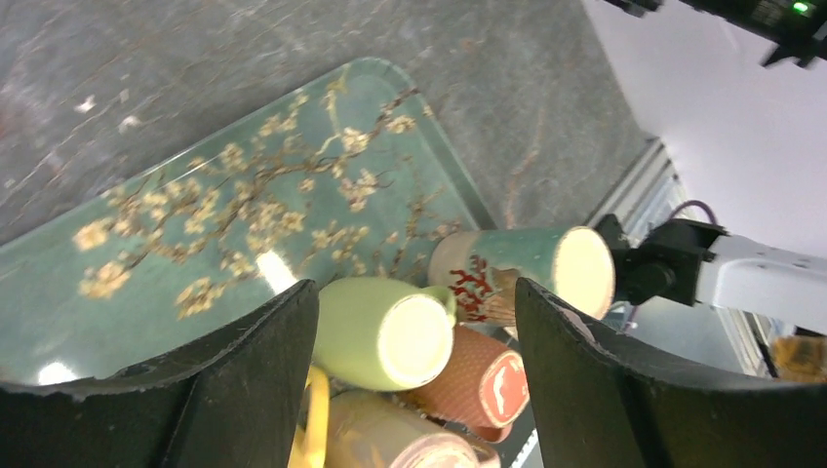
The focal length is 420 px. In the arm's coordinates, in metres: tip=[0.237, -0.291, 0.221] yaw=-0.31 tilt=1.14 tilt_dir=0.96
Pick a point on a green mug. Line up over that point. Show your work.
Green mug: pixel (383, 346)
Going straight down, the gripper lands at: (271, 298)
Gap right in the picture ≈ 0.042 m
Gap up in the picture ≈ -0.031 m
Picture right, in the arm's axes = (cos(yaw), sin(yaw)) = (cos(-0.31), sin(-0.31)) = (0.952, -0.305)
Picture up, in the arm's axes = (-sin(yaw), cos(yaw)) = (0.305, 0.952)
Move = gap right · picture right + gap up · picture up = 0.042 · (0.952, -0.305) + (-0.031) · (0.305, 0.952) = (0.031, -0.042) m
New position = tip + move = (0.237, -0.291) + (0.031, -0.042) = (0.268, -0.333) m
Distance to move = √(0.031² + (-0.042)²) = 0.052 m
Lined up before moving (within 0.02 m)? 0.052 ≥ 0.02, so no
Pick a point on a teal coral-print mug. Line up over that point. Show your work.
Teal coral-print mug: pixel (558, 255)
Going straight down, the gripper lands at: (271, 298)
Gap right in the picture ≈ 0.160 m
Gap up in the picture ≈ 0.027 m
Picture right, in the arm's axes = (cos(yaw), sin(yaw)) = (cos(-0.31), sin(-0.31)) = (0.952, -0.305)
Picture up, in the arm's axes = (-sin(yaw), cos(yaw)) = (0.305, 0.952)
Move = gap right · picture right + gap up · picture up = 0.160 · (0.952, -0.305) + 0.027 · (0.305, 0.952) = (0.161, -0.023) m
New position = tip + move = (0.237, -0.291) + (0.161, -0.023) = (0.398, -0.314) m
Distance to move = √(0.161² + (-0.023)²) = 0.163 m
Lined up before moving (within 0.02 m)? 0.163 ≥ 0.02, so no
